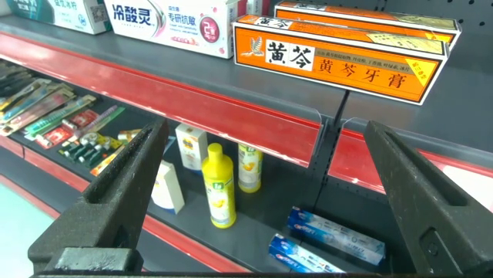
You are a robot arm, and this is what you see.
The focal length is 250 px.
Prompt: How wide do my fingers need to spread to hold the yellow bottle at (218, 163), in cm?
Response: I'd say 5 cm.

